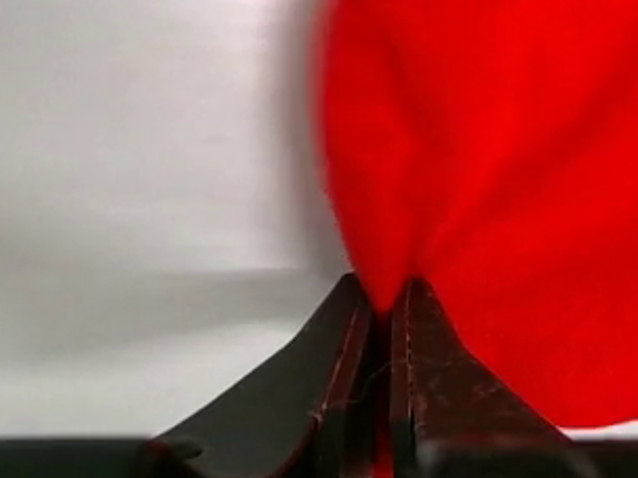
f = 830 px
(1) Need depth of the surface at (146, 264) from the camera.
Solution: Somewhere near 5.7 inches.
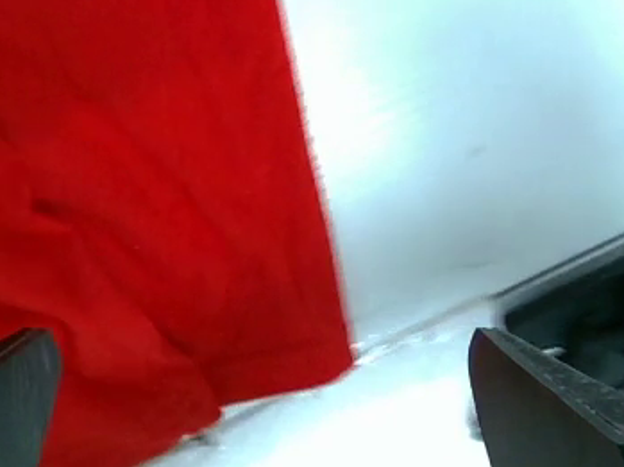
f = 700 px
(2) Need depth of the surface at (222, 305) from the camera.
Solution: Somewhere near 10.8 inches.
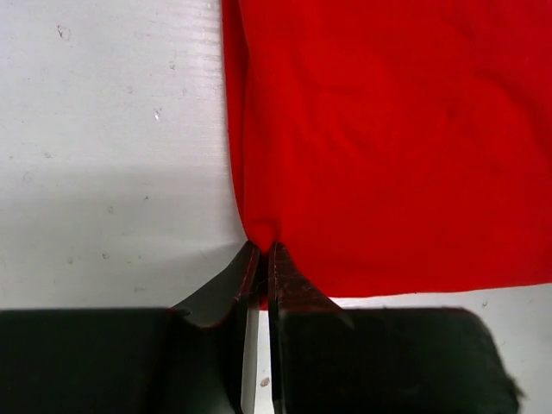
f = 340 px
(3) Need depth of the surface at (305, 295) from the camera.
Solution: Somewhere near 3.4 inches.
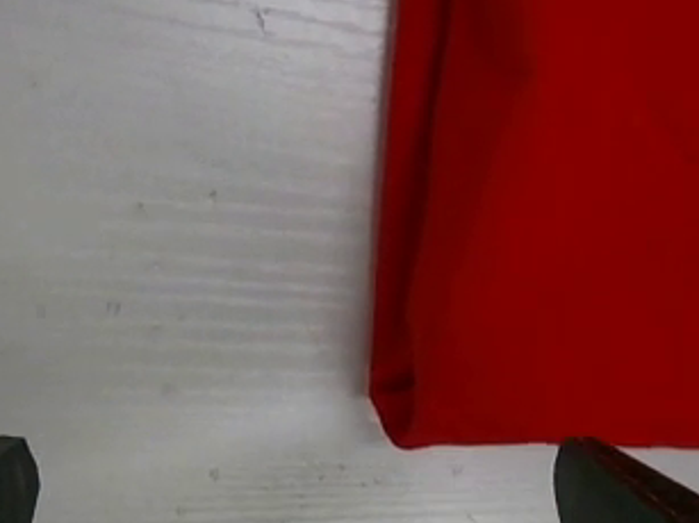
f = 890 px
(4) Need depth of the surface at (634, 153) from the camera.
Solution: Somewhere near 7.4 inches.
